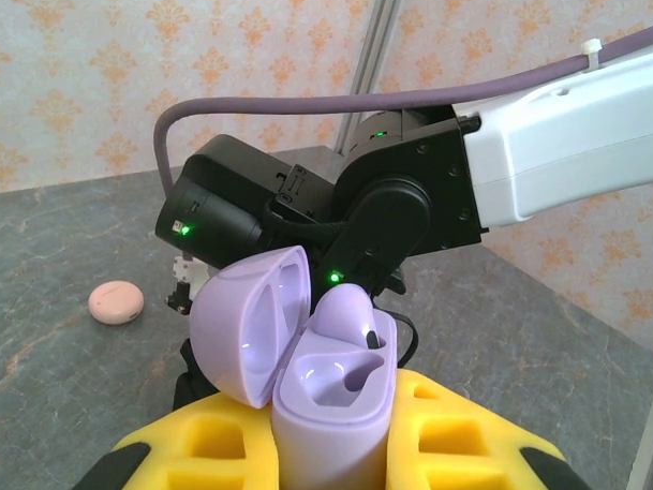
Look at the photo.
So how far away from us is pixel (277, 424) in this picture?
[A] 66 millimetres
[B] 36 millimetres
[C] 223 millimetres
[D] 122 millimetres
[A] 66 millimetres
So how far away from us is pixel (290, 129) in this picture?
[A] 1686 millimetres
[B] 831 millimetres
[B] 831 millimetres
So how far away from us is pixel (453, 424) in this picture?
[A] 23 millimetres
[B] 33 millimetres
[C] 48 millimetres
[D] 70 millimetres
[D] 70 millimetres
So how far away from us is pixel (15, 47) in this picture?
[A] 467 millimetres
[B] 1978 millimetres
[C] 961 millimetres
[A] 467 millimetres
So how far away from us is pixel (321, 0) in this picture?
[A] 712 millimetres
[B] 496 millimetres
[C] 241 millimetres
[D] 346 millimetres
[A] 712 millimetres
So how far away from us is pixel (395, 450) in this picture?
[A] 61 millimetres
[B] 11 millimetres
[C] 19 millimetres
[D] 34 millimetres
[A] 61 millimetres
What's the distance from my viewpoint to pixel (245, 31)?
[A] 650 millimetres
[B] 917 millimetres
[A] 650 millimetres
